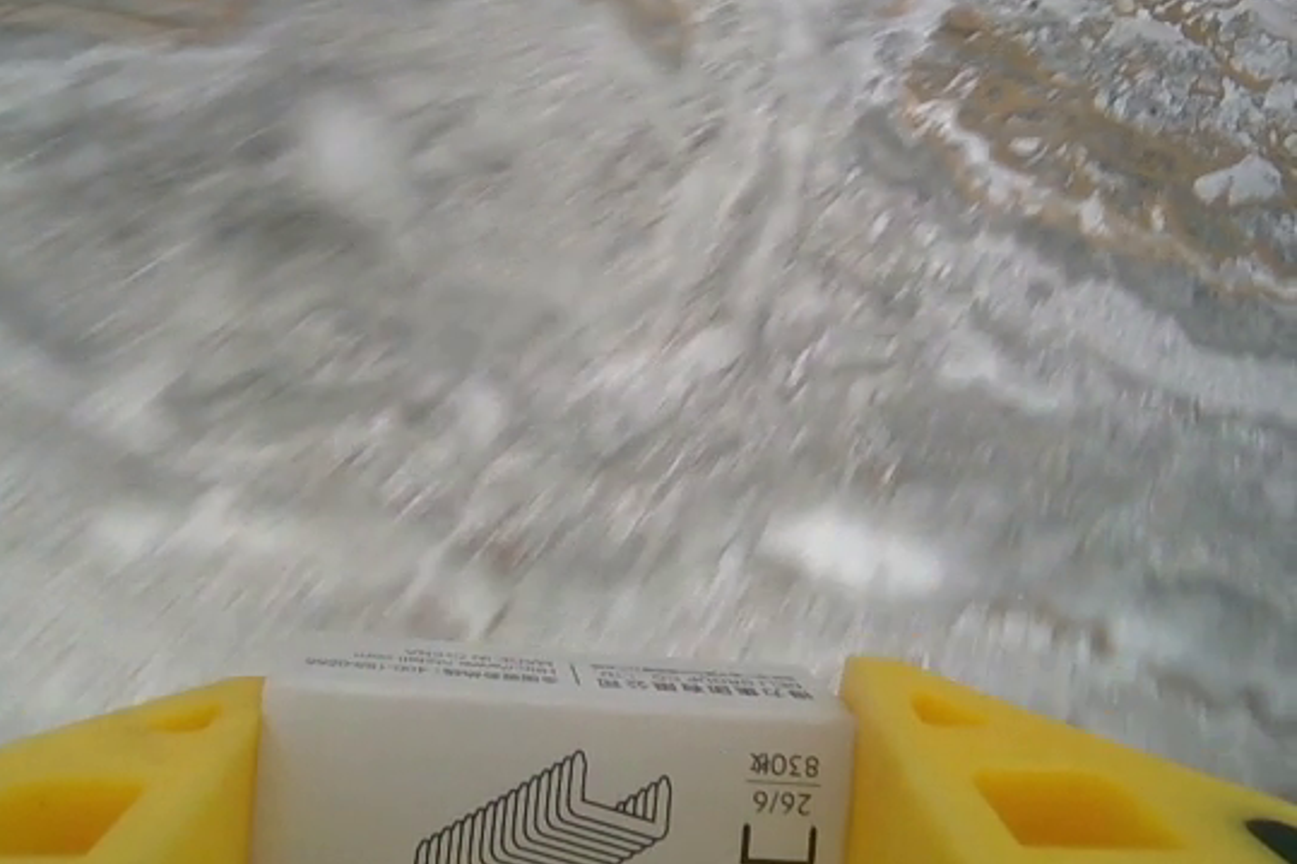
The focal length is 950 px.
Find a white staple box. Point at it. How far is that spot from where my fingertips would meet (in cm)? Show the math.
Where the fingertips would meet: at (552, 724), depth: about 9.3 cm
White staple box: at (552, 826), depth: about 7.7 cm
Forward = object depth - fingertip depth = 7.7 - 9.3 = -1.6 cm
Right of the fingertips: about 0.0 cm
Down from the fingertips: about 0.3 cm
Distance = sqrt(forward^2 + right^2 + down^2) = sqrt((-1.6)^2 + 0.0^2 + 0.3^2) = 1.6 cm
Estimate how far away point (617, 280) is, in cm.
16.2
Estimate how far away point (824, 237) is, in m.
0.17
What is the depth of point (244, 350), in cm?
15.8
